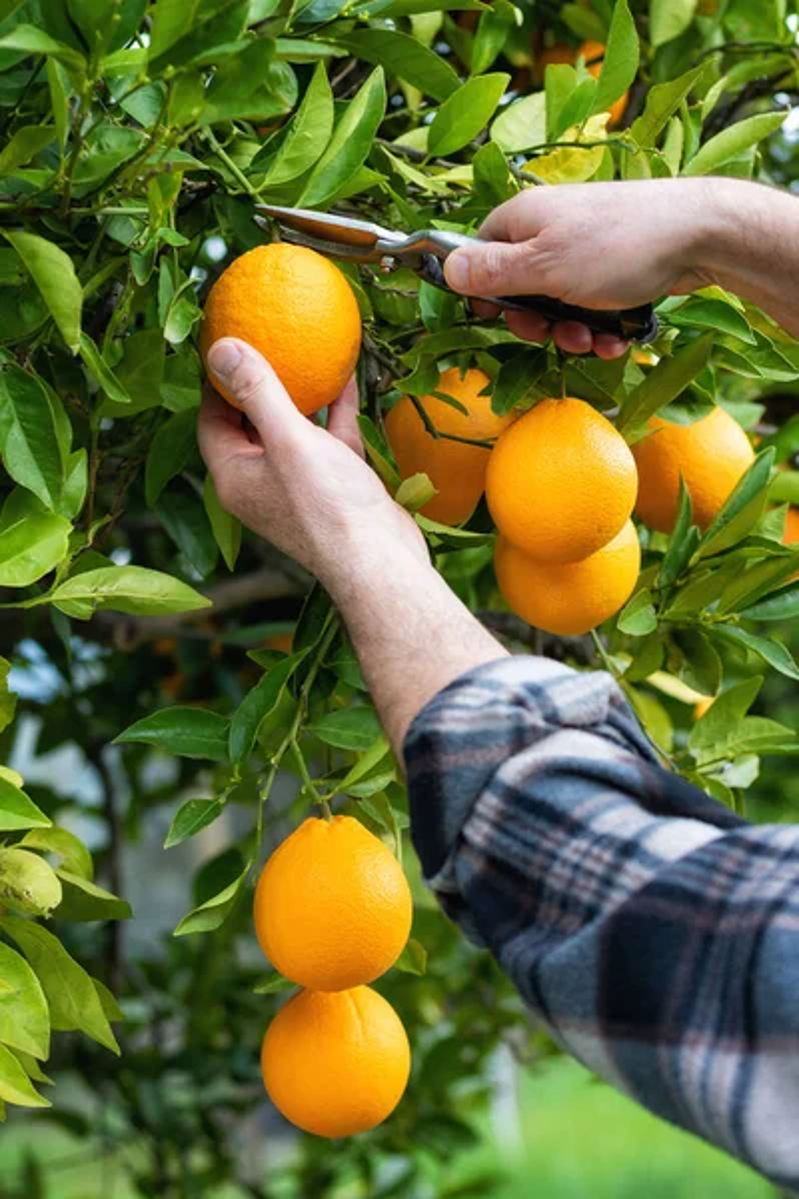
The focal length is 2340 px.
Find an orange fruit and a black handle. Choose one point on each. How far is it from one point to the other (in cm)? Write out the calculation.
Orange fruit: at (332, 906), depth ≈ 112.9 cm
Black handle: at (560, 310), depth ≈ 113.9 cm
Gap across the image ≈ 30.9 cm
Depth gap = 113.9 − 112.9 = 1.0 cm
Distance = √(gap across the image² + depth gap²) = √(30.9² + 1.0²) = 30.9 cm
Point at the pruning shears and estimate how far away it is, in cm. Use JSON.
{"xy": [432, 268], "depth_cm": 114.8}
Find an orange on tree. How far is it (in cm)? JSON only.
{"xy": [288, 318], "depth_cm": 110.7}
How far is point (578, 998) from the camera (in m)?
0.942
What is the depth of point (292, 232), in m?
1.150
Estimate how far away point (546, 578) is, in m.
1.196
